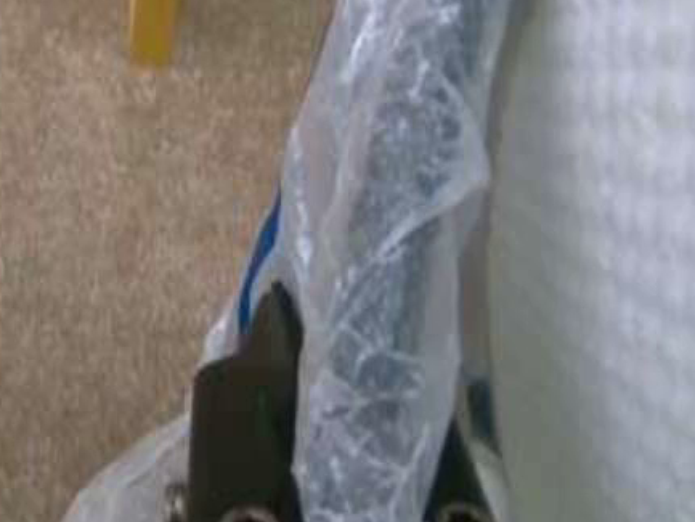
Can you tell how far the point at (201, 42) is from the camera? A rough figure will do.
20 inches.
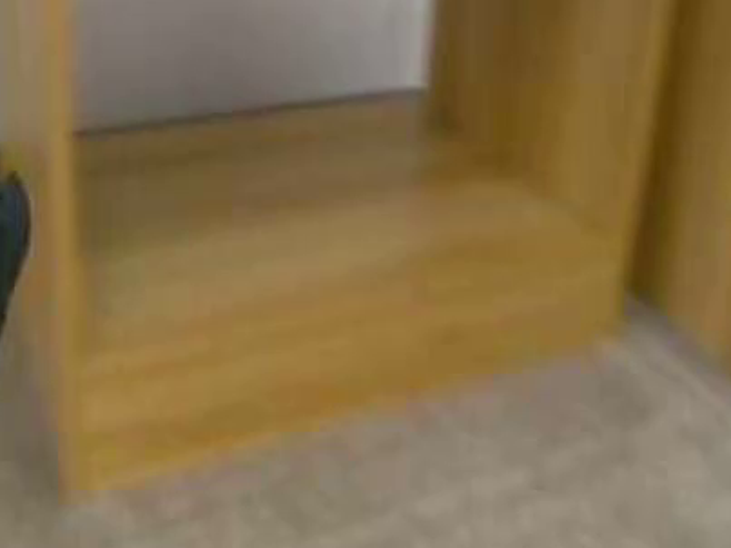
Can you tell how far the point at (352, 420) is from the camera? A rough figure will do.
32 inches.
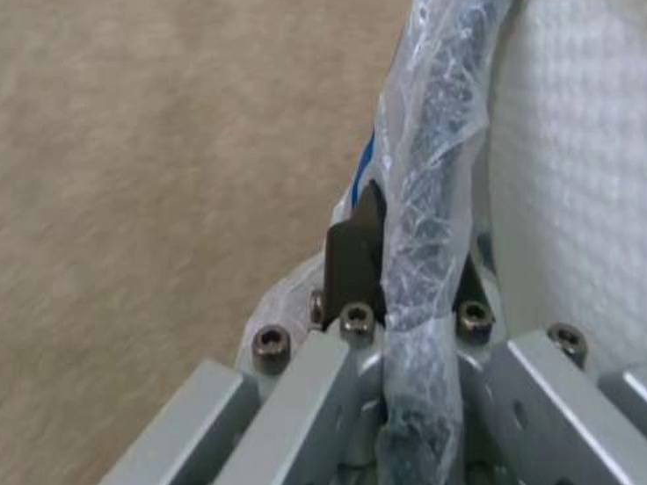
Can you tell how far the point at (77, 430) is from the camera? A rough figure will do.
13 inches.
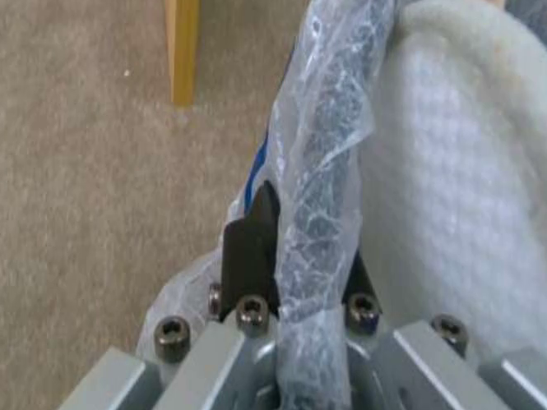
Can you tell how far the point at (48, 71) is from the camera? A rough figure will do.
19 inches.
